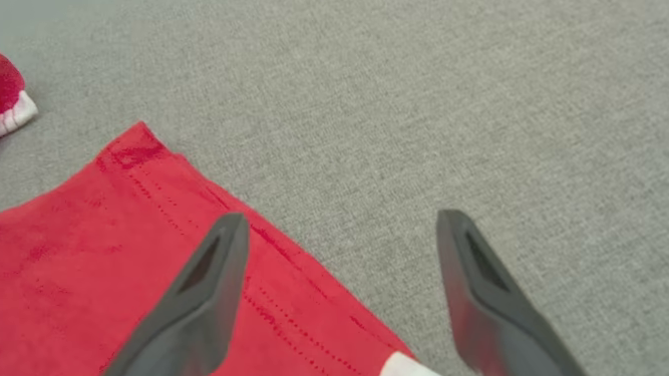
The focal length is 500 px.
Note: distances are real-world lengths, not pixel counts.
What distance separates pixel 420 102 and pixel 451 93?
13mm

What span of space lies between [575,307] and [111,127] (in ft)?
0.664

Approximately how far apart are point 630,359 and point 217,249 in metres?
0.116

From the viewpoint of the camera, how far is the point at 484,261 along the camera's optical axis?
9.1 cm

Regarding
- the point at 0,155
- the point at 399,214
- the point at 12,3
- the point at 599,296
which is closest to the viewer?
the point at 599,296

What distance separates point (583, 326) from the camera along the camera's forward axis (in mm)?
142

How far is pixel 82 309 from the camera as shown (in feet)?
0.545

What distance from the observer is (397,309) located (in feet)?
0.499

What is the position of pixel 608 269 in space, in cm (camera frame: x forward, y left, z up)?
(15.1, -8.3, -2.5)

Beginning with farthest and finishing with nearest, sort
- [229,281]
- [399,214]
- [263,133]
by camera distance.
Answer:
[263,133] → [399,214] → [229,281]

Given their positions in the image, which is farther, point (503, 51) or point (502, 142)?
point (503, 51)

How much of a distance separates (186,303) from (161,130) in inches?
6.14

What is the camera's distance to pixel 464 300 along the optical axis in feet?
0.280

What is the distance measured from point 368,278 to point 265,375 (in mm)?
43

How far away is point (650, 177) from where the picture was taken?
16.8 centimetres

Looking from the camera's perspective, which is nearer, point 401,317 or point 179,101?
point 401,317

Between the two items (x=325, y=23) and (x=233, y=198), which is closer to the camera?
(x=233, y=198)

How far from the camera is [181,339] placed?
0.246ft

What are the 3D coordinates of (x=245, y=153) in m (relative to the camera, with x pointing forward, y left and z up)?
(0.202, 0.036, 0.014)

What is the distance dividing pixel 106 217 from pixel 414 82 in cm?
13.6

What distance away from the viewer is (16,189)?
0.696 feet

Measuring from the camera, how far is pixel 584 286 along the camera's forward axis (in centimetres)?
14.8

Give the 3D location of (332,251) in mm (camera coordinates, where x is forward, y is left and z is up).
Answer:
(168, 1, -22)
